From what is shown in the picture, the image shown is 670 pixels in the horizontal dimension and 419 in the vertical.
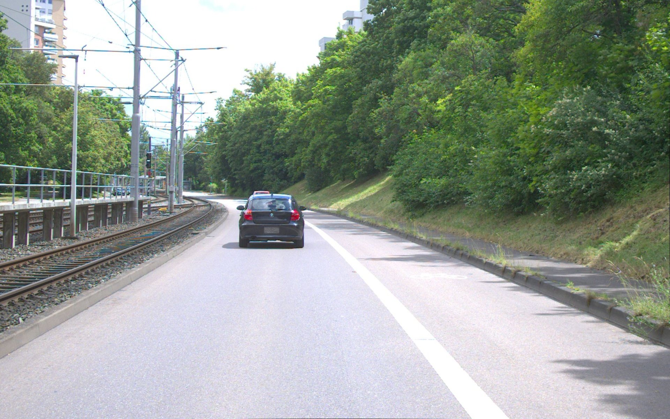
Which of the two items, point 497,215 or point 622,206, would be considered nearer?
point 622,206

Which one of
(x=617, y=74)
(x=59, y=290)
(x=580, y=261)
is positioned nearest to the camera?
(x=59, y=290)

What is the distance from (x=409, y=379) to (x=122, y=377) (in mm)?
2322

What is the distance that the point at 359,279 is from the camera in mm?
20307

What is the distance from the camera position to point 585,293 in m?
16.0

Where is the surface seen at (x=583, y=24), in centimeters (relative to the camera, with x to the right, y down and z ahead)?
(589, -422, 2804)

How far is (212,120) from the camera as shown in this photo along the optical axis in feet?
261

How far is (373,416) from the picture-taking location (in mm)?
8172

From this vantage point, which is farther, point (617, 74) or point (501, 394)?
point (617, 74)

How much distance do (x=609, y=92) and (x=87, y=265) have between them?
13.9m

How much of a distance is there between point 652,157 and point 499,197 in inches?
482

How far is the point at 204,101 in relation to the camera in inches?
3140

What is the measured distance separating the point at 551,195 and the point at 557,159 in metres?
3.51

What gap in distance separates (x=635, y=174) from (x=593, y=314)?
10552mm

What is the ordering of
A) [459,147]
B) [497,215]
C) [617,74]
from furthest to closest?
[459,147] > [497,215] > [617,74]

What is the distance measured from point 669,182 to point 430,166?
80.8 ft

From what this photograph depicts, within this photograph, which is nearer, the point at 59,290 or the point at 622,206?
the point at 59,290

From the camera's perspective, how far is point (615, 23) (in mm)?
28002

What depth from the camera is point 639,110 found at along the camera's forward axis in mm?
27123

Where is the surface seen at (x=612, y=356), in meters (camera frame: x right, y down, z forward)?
(2.62, 1.41, 11.22)

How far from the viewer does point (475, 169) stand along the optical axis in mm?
41344

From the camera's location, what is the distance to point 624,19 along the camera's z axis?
2773 centimetres

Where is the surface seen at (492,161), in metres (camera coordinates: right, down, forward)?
(4.75, -1.29, 35.62)
